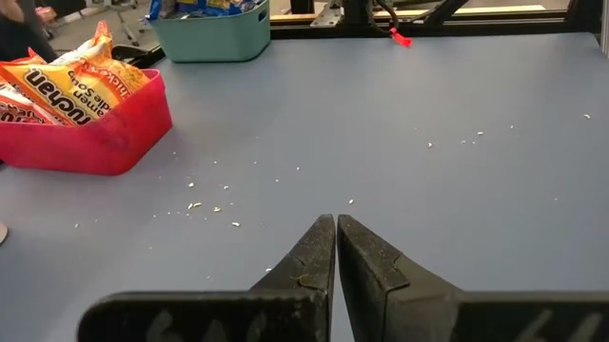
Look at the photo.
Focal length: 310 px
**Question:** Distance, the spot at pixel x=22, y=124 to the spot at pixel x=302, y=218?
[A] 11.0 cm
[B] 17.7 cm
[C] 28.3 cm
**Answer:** [C]

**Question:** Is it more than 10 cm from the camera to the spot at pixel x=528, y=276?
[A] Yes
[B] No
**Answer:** [A]

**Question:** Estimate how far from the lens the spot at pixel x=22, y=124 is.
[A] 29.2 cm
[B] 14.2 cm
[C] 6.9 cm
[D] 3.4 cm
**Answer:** [A]

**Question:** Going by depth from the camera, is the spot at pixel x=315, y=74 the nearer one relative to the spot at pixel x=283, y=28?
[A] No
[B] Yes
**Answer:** [B]

